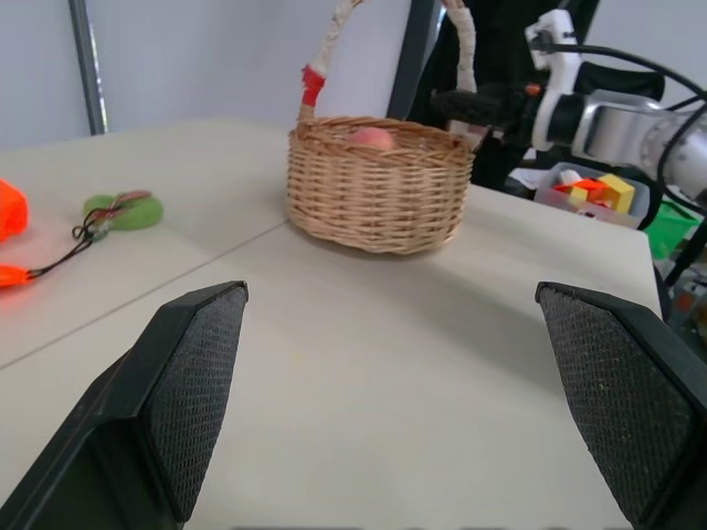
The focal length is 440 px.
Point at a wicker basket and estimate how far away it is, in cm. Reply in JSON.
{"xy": [367, 198], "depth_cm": 39.5}
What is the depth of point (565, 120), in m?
0.371
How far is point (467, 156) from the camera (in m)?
0.427
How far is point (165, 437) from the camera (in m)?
0.063
